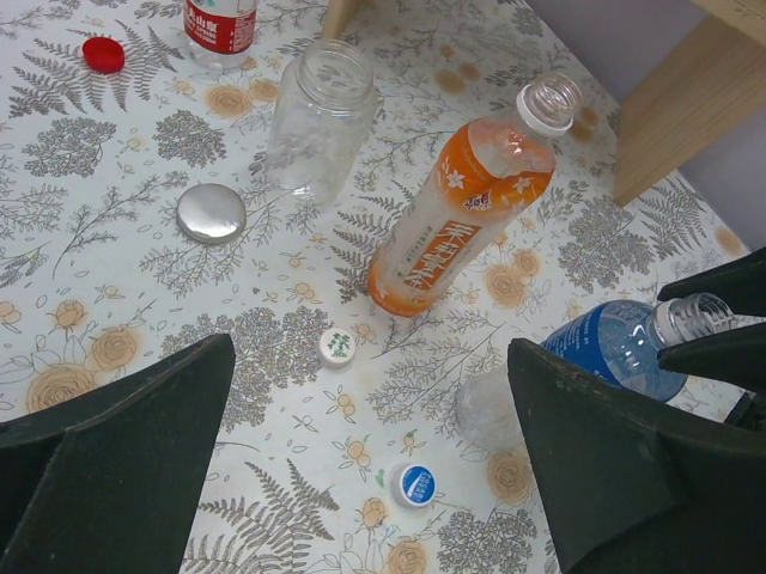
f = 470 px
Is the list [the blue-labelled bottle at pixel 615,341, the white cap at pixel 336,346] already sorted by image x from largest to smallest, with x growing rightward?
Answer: yes
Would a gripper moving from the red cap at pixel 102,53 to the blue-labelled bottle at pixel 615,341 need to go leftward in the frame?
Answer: no
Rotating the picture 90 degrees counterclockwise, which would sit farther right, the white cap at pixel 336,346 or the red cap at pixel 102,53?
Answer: the white cap
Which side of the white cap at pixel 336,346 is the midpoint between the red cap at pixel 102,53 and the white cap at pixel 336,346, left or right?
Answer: left
